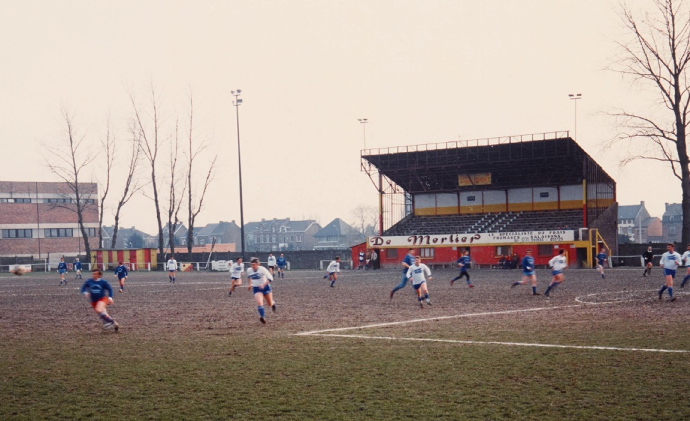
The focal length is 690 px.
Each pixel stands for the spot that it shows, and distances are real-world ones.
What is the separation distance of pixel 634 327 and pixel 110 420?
11.9 m

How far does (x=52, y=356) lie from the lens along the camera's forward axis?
13610mm

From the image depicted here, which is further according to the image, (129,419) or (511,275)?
(511,275)

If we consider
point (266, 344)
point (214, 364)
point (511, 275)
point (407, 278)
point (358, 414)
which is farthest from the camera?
point (511, 275)

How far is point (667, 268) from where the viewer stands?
21385 millimetres

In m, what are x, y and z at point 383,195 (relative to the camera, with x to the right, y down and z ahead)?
(3.80, -1.45, 66.57)

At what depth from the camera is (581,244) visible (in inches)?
2006

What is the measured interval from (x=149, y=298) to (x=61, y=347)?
14.5m

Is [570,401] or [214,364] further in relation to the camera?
[214,364]

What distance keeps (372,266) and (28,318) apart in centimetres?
3966

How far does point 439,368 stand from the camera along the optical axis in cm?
1136

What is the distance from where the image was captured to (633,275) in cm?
3737

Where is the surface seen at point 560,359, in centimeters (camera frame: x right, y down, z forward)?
(373, 258, 1176)

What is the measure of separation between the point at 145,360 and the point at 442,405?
636cm

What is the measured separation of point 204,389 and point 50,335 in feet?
27.3

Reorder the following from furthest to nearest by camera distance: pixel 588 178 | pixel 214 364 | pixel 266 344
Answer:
pixel 588 178, pixel 266 344, pixel 214 364

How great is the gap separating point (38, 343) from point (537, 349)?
10.7 metres

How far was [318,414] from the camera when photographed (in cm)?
865

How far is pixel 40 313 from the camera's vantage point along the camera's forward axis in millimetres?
22964

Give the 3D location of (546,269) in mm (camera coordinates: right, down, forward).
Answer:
(14788, 4371, 49975)

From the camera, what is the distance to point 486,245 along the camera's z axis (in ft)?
181

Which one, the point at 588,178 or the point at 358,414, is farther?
the point at 588,178

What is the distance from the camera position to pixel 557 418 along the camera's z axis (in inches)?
320
